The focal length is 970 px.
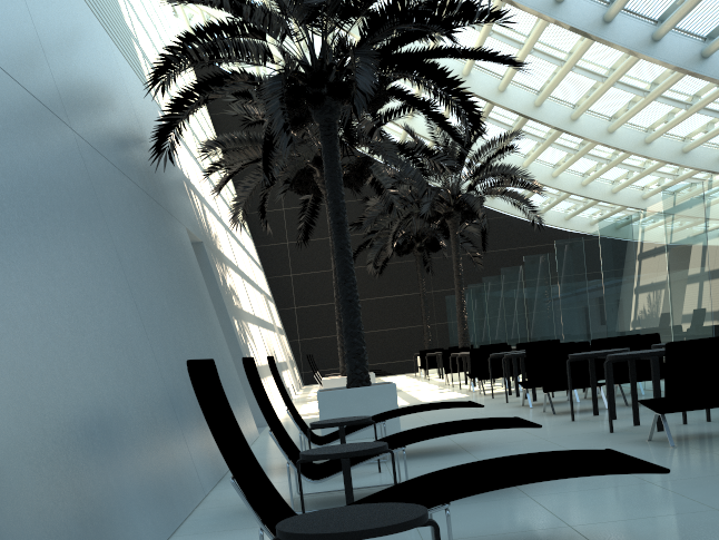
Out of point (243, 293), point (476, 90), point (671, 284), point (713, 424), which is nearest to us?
point (713, 424)

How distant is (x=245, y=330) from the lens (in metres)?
18.8

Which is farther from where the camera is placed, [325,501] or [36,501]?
[325,501]

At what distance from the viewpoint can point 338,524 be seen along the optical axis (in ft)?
10.8

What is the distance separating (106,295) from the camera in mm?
7227

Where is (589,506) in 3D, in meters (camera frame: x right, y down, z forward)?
(1.41, 1.43, 5.85)

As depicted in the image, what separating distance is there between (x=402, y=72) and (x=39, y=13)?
5102 millimetres

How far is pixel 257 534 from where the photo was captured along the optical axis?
606 cm

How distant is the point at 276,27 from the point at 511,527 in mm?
8244

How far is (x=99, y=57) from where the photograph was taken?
1193cm

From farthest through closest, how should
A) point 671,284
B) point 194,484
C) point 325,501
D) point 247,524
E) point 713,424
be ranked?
point 671,284, point 713,424, point 194,484, point 325,501, point 247,524

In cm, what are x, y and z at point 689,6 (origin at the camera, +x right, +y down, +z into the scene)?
(543, -424, 1740)

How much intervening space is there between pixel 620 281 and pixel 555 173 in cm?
1613

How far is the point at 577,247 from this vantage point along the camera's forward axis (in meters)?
18.0

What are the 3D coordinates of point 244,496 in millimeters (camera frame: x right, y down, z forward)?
(-501, 974, 4123)

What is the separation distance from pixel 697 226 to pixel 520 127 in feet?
50.7

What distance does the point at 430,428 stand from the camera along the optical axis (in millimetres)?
7410

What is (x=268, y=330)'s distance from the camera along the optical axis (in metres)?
26.8

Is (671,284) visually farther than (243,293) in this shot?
No

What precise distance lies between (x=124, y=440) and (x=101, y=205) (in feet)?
9.66

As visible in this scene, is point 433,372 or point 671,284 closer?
point 671,284

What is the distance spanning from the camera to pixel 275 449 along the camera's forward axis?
11954mm

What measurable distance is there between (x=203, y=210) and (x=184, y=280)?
691 centimetres
